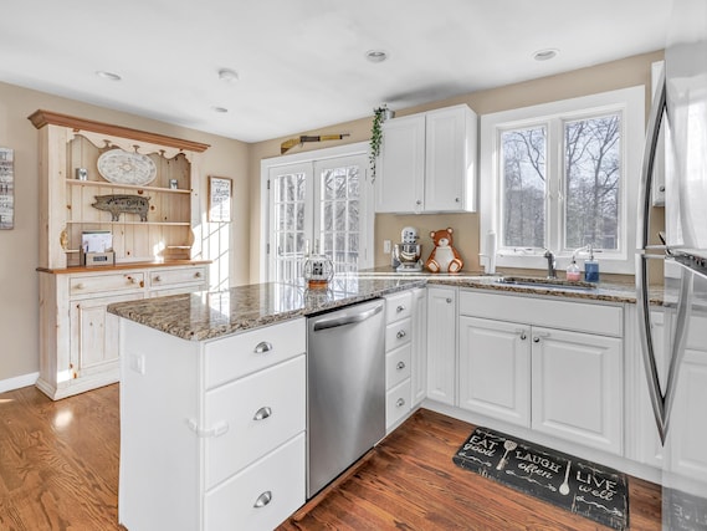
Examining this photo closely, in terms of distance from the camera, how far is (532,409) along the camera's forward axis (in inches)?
91.9

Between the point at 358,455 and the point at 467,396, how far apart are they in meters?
0.88

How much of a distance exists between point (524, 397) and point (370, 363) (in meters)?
0.98

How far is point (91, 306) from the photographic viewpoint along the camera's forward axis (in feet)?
10.7

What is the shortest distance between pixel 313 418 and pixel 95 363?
2470 millimetres

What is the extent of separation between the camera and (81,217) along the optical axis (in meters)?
3.57

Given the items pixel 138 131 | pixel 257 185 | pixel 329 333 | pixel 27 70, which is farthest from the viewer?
pixel 257 185

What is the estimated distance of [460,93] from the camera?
3249 mm

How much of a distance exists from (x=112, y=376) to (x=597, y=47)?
14.4ft

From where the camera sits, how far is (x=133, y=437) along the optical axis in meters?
1.64

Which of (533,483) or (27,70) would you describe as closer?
(533,483)

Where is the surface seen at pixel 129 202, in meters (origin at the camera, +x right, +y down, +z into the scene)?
(-2.15, -0.61, 3.83)

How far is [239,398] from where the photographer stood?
1.47 meters

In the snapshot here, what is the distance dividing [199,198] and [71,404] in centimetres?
220

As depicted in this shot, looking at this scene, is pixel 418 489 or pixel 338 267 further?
pixel 338 267

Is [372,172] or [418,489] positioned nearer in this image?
[418,489]

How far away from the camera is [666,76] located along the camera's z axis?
0.80 m

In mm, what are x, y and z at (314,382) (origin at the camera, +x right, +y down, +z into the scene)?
(-175, 534, 1806)

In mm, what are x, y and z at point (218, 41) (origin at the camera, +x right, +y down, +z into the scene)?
(-836, -1381, 2449)

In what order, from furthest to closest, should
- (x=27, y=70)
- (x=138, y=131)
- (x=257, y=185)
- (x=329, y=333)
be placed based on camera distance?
(x=257, y=185), (x=138, y=131), (x=27, y=70), (x=329, y=333)

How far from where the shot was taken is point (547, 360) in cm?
227

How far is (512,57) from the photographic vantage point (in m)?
2.62

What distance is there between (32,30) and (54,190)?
126cm
